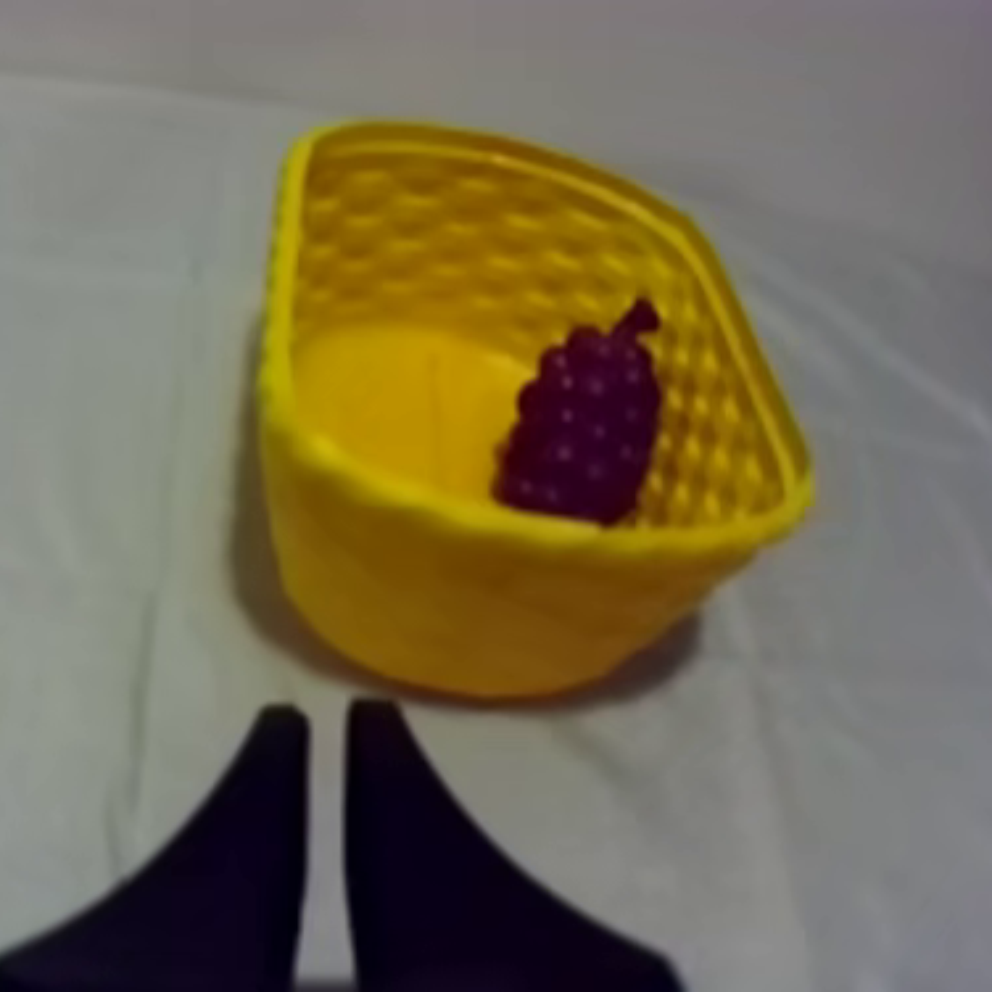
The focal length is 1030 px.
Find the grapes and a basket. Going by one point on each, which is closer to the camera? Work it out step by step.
Grapes: at (587, 423), depth ≈ 39.1 cm
Basket: at (470, 589), depth ≈ 30.3 cm
Compare the depths: 30.3 < 39.1
Answer: basket
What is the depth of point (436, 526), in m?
0.279
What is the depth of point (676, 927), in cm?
32.2
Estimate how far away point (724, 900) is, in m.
0.332
